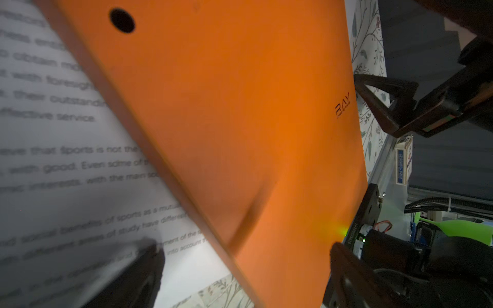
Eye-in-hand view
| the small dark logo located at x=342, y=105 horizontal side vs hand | right |
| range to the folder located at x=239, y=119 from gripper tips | 70 millimetres |
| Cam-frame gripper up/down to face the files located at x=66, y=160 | up |
